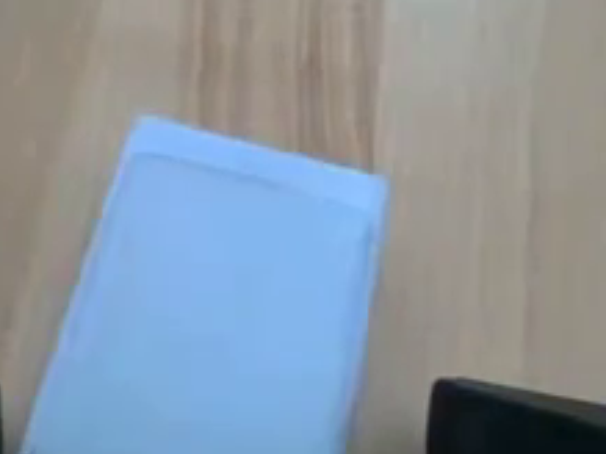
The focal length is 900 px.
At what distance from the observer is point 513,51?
156mm

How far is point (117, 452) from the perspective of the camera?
0.296 ft

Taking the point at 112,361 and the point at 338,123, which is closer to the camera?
the point at 112,361

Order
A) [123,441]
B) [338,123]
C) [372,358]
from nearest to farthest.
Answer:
[123,441] < [372,358] < [338,123]

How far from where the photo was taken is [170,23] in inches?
5.72

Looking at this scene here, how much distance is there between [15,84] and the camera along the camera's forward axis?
13.3 centimetres

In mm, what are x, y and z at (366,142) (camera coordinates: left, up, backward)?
(-9, 13, -140)

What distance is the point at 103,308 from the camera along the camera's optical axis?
98 mm

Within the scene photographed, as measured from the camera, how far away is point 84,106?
133 mm

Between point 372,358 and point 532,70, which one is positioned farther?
point 532,70

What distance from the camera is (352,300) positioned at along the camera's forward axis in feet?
0.349

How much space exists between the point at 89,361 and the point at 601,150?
90mm

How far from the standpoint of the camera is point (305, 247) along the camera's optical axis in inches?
4.27

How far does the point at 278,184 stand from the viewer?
11.2 centimetres

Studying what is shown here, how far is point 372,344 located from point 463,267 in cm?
1.9

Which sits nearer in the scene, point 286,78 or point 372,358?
point 372,358

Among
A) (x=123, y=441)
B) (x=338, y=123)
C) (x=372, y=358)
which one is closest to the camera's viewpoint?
(x=123, y=441)

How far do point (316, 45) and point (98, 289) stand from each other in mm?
66

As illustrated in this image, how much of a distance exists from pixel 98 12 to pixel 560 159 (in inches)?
2.97

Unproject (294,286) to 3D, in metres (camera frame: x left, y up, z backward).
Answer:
(0.001, -0.007, -0.105)

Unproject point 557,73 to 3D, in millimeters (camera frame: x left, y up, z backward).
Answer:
(-40, 24, -155)

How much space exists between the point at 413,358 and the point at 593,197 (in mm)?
41
